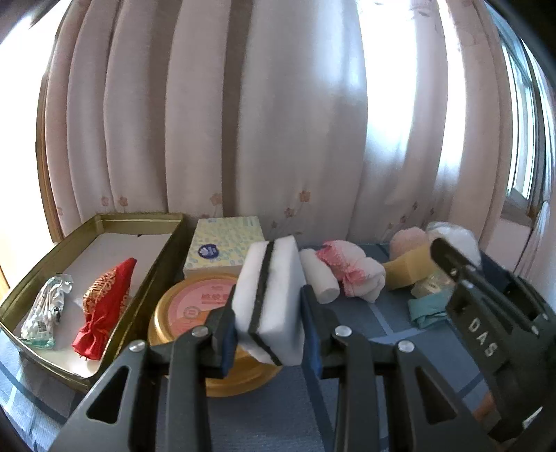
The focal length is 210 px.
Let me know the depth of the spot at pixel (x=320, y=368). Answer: Around 6.5 cm.
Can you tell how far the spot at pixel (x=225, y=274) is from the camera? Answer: About 19.3 cm from the camera.
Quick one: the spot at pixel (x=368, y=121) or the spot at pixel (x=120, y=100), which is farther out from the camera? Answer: I'd go with the spot at pixel (x=368, y=121).
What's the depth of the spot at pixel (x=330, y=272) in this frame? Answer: That's 24.9 cm.
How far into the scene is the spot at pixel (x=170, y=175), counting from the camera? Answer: The camera is 27.2 cm from the spot at pixel (x=170, y=175).
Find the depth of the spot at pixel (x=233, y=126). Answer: It's 25.5 cm away.
